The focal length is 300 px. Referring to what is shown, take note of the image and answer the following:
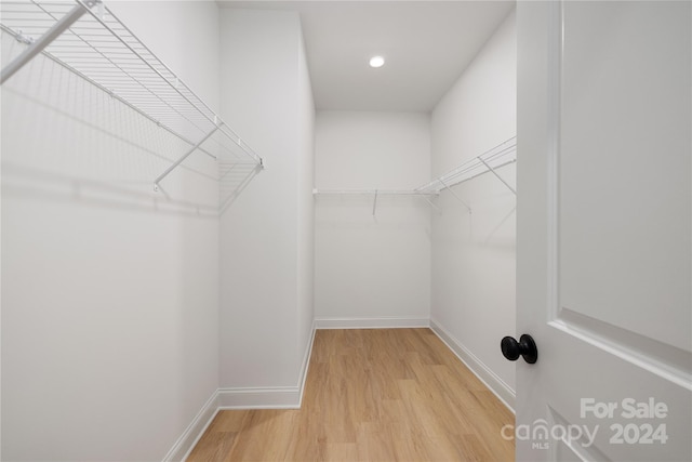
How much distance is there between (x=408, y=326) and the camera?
11.2 ft

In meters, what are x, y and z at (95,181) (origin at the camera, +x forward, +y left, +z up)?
(0.92, 0.77, 0.15)

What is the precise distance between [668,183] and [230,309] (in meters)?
1.92

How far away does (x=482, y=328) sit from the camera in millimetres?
2211

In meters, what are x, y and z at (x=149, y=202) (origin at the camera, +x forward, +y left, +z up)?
(1.17, 0.77, 0.11)

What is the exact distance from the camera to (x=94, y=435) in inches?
36.1

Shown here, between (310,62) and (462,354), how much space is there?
276cm

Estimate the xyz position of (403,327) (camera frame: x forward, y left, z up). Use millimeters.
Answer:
(3414, -662, -1102)

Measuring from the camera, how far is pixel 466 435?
160 cm

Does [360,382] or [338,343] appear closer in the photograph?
[360,382]

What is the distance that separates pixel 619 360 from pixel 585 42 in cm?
54

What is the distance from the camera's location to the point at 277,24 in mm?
1844

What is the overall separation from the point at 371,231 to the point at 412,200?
0.59 meters

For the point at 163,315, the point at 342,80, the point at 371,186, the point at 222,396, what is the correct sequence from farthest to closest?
the point at 371,186, the point at 342,80, the point at 222,396, the point at 163,315

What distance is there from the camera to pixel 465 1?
180cm

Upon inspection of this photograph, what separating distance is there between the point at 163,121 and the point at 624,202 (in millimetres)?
1545

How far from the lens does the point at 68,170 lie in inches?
32.4

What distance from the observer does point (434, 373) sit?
7.54 ft

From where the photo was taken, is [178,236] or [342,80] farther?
[342,80]

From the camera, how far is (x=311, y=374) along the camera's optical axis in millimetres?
2258

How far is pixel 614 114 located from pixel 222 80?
194cm

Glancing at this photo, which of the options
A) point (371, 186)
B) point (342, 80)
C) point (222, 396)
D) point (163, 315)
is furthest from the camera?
point (371, 186)

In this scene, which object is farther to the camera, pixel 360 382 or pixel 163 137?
pixel 360 382
